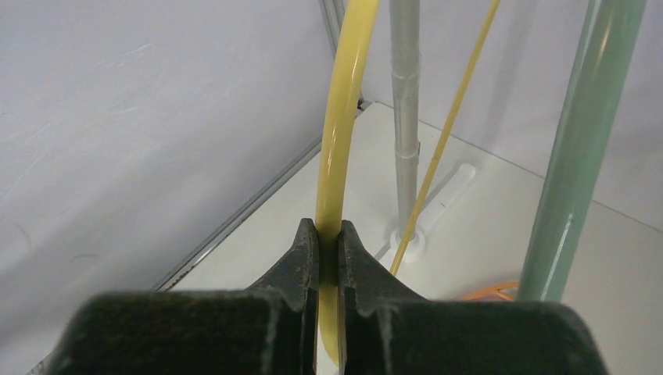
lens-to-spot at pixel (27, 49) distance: 38.6 cm.
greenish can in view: No.
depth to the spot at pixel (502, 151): 60.3 cm.
